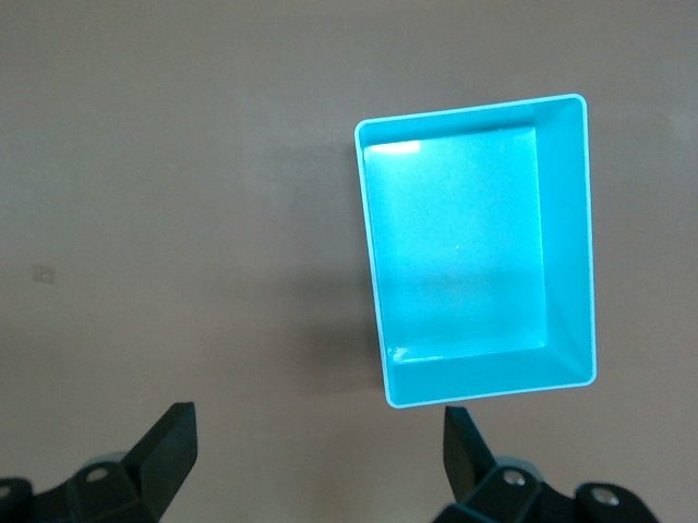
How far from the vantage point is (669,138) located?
0.535m

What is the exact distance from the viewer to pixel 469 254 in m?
0.557

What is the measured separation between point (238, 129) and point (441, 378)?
0.407 m

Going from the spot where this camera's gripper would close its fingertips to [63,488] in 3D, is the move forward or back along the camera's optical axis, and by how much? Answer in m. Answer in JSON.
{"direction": "back", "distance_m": 0.056}

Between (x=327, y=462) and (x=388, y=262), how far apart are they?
0.302 m

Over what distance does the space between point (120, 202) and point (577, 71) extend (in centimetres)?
60.6

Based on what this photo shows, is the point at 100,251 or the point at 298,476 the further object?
the point at 298,476

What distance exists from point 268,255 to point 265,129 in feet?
0.530

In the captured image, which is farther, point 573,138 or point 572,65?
point 572,65

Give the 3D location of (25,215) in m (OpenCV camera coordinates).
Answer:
(-0.429, -0.063, 0.549)

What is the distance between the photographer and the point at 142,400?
58.7 centimetres

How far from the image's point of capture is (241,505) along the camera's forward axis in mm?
611

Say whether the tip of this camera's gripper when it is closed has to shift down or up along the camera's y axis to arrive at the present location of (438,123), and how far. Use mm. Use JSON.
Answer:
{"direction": "up", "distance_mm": 219}

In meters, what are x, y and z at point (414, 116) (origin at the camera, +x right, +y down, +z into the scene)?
(0.066, -0.155, 0.442)

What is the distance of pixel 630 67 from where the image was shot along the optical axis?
1.713 ft

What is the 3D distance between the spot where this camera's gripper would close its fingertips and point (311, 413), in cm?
45.5

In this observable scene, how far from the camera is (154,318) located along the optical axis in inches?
22.44

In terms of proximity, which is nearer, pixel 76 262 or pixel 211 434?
pixel 76 262

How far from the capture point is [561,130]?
1.579 ft

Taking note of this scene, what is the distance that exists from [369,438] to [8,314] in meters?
0.525

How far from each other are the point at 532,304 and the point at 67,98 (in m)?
0.660

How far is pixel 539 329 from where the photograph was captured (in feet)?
1.879

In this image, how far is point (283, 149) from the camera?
0.537 metres

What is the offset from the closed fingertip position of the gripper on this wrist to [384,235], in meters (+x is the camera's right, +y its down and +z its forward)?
(0.054, -0.095, 0.389)

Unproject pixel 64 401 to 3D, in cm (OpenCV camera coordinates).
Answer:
(-40.3, 19.5, 58.8)
